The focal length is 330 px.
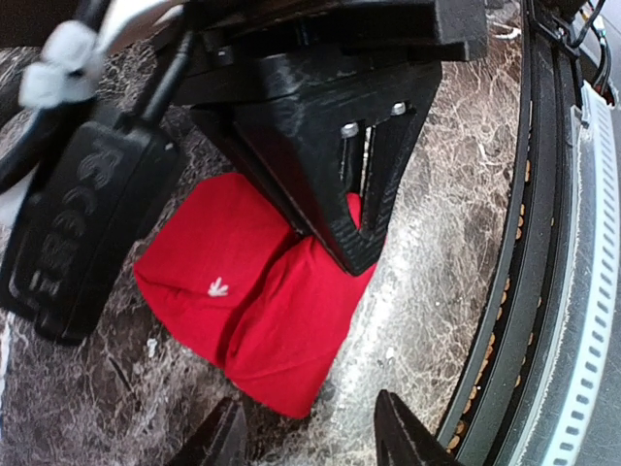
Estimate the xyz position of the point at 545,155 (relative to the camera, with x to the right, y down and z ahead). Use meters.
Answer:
(0.176, -0.057, 0.192)

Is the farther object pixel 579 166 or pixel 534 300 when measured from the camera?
pixel 579 166

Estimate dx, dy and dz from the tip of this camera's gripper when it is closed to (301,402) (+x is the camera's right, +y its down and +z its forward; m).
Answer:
(-0.003, 0.006, 0.015)

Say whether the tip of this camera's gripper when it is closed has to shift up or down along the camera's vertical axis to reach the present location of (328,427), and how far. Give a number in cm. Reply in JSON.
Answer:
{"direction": "down", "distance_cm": 3.3}

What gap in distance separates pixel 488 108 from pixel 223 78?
20.0cm

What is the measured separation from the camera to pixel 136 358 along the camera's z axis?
0.125 m

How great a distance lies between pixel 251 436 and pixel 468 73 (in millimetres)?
257

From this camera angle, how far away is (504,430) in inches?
5.41

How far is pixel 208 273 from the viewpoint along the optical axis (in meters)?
0.125

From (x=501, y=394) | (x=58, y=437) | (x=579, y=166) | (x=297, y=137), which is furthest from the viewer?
(x=579, y=166)

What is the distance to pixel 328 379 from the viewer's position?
13.5 centimetres

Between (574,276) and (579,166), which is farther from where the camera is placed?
(579,166)

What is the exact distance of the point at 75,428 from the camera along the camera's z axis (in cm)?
11.0

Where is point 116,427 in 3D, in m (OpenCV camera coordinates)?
(-0.082, 0.085, 0.115)

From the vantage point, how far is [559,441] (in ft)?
0.443

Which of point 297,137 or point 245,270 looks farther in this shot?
point 245,270

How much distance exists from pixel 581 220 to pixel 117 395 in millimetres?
296

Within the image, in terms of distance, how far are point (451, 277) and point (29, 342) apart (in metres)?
0.212

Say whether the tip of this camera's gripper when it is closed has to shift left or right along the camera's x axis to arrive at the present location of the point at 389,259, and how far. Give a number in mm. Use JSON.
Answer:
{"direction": "right", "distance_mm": 39}

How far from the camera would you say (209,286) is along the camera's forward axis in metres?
0.124

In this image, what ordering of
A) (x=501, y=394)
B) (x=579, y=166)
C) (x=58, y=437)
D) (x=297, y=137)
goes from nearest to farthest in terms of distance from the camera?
(x=297, y=137) → (x=58, y=437) → (x=501, y=394) → (x=579, y=166)

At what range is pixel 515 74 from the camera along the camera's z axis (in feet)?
0.698

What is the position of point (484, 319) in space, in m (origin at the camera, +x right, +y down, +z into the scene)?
(0.095, 0.044, 0.153)

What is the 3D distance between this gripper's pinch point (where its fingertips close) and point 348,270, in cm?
5.1

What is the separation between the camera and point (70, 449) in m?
0.107

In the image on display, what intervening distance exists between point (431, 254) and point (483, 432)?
10.1 cm

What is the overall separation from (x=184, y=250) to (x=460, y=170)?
0.151 metres
